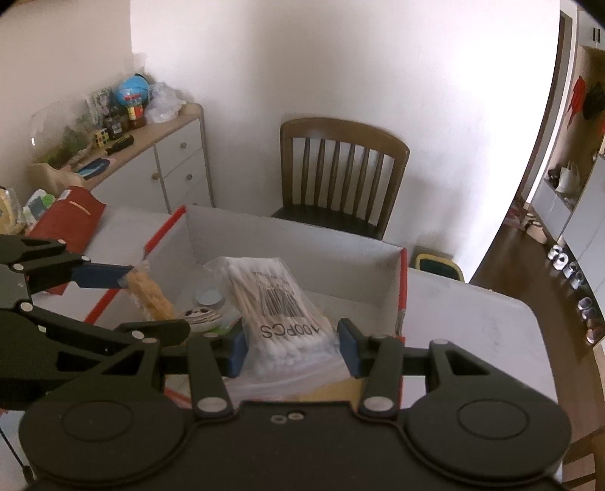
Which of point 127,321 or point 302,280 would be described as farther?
point 302,280

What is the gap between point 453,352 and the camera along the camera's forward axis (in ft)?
0.255

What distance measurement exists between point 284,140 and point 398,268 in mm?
788

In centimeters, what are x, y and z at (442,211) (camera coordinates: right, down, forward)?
(58.6, -18.5, 100.7)

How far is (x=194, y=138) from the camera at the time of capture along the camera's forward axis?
0.968 metres

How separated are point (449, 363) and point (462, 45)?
0.979 m

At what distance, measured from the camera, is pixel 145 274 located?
0.181 metres

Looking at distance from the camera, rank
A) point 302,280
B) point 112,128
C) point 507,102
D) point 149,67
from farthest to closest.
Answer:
point 149,67 → point 112,128 → point 507,102 → point 302,280

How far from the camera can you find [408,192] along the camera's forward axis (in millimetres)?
997

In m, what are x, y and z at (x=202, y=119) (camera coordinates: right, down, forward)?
(-0.371, -0.550, 0.982)

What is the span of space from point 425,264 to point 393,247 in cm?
94.4

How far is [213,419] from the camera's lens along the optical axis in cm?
5.2

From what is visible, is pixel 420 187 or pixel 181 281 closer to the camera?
pixel 181 281

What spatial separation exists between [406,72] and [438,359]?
939mm

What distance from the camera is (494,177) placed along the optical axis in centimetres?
84.0

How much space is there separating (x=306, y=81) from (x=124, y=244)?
766 mm

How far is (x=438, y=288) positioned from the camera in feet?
1.275

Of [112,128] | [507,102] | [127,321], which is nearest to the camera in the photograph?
[127,321]

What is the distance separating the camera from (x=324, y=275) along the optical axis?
349mm

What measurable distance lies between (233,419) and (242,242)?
0.306 metres

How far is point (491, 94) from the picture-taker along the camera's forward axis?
2.116ft

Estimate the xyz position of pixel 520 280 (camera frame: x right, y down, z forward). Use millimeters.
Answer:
(1524, 149, 1467)

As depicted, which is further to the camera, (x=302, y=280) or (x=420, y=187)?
(x=420, y=187)
